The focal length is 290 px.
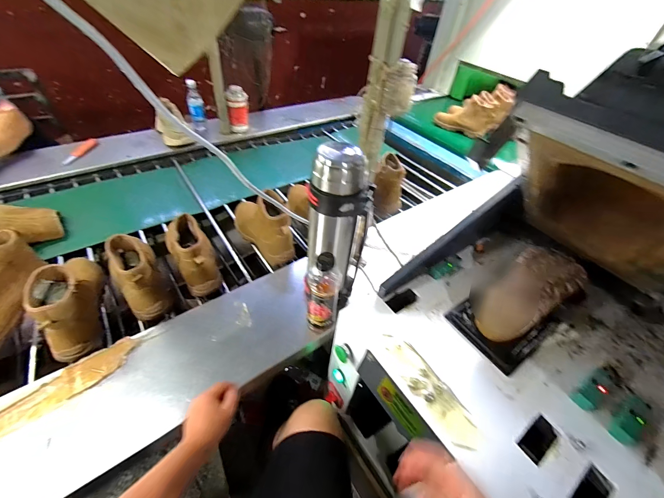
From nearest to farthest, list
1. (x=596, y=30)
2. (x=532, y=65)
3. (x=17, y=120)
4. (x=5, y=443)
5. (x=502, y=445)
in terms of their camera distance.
(x=502, y=445) → (x=5, y=443) → (x=17, y=120) → (x=596, y=30) → (x=532, y=65)

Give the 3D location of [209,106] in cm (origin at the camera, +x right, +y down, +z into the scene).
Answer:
(-54.4, -63.3, 130.6)

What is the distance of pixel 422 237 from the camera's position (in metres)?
1.016

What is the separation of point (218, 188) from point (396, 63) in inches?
36.05

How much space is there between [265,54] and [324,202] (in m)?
1.204

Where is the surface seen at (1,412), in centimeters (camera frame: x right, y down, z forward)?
(-59.8, 29.6, 53.0)

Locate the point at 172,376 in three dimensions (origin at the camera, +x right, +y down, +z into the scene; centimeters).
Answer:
(-33.5, 26.7, 61.4)

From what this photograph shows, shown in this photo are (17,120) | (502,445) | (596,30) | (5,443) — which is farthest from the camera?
(596,30)

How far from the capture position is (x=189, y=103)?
1.277 m

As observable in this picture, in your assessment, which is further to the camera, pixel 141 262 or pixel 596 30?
pixel 596 30

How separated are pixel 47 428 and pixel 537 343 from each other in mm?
913

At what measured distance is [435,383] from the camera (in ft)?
1.639

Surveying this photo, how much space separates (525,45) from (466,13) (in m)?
0.398

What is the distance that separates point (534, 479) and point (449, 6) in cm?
235.3

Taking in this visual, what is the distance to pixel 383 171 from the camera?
104.2cm

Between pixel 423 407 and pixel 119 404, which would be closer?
pixel 423 407

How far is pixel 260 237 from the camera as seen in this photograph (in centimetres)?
83.8

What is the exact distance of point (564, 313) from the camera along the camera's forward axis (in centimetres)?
59.6

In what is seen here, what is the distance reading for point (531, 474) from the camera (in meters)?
0.422

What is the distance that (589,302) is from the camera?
63.6 cm

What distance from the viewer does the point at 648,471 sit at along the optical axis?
0.428m

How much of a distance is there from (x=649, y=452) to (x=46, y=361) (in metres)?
1.116

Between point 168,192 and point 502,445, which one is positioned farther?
point 168,192
